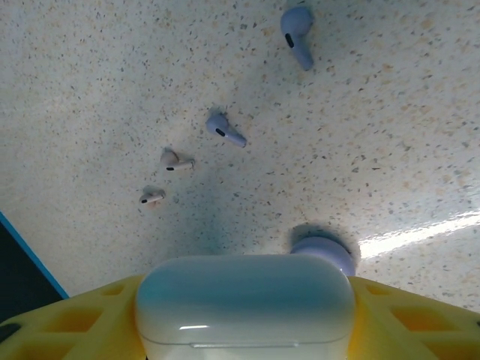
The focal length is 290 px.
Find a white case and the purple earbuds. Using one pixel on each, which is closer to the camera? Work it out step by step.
White case: pixel (244, 296), depth ≈ 7.1 cm
Purple earbuds: pixel (225, 129), depth ≈ 21.0 cm
Compare the depths: 7.1 < 21.0
Closer: white case
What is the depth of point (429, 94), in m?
0.149
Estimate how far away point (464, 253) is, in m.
0.173
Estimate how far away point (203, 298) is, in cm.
7.0
